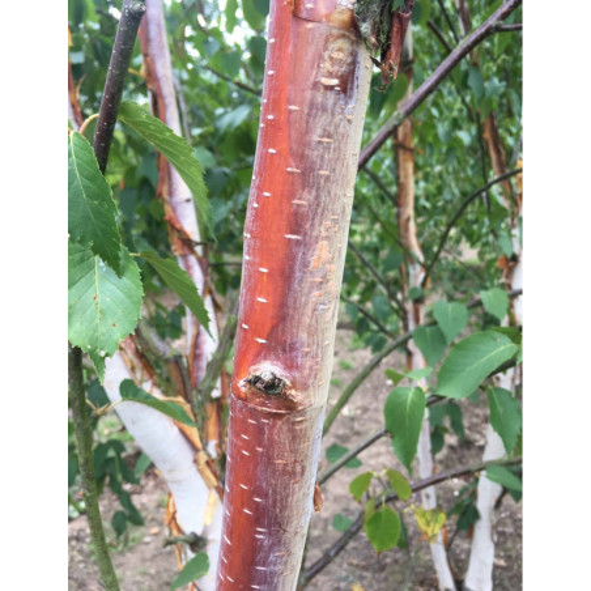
Query: Find the distance between the green serrated leaf located at (92, 204) and the camera.
Result: The range from the camera to the green serrated leaf located at (92, 204) is 465 millimetres.
Query: Checking: how far is the bark knot located at (267, 382) from the green serrated leaf located at (92, 204)?
Result: distance from the bark knot located at (267, 382) to the green serrated leaf located at (92, 204) is roughly 130 millimetres
